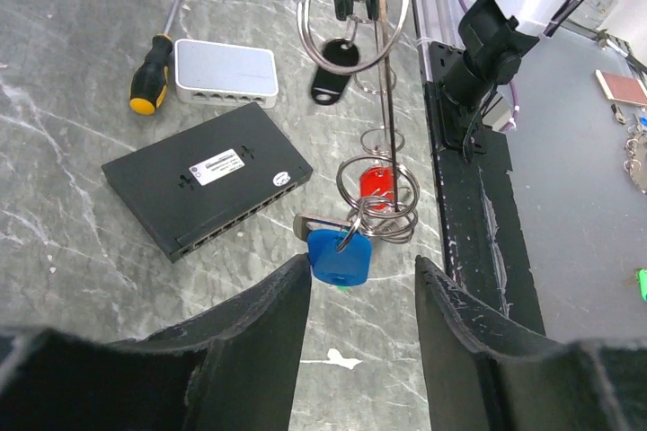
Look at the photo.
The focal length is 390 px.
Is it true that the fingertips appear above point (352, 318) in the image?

yes

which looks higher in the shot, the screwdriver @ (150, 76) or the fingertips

the screwdriver @ (150, 76)

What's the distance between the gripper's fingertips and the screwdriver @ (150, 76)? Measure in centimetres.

34.8

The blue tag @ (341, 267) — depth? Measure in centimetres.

15.3

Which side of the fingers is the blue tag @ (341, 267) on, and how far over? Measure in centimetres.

left by 0.9

